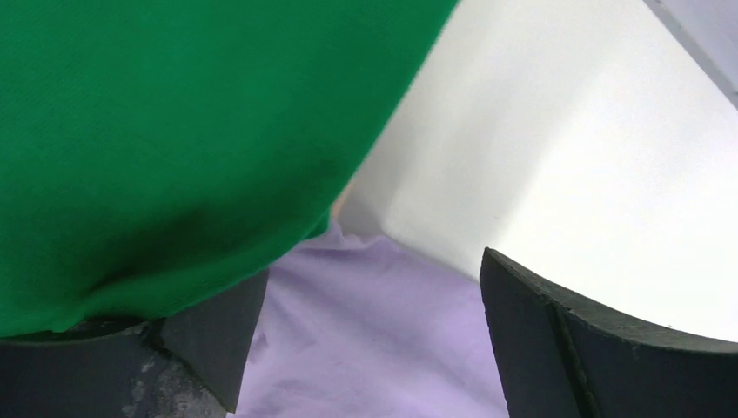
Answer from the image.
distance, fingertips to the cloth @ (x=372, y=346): 93 mm.
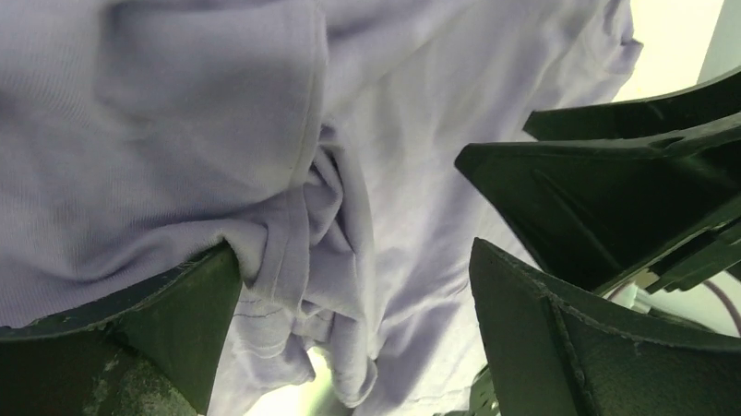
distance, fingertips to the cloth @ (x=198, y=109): 71 mm.
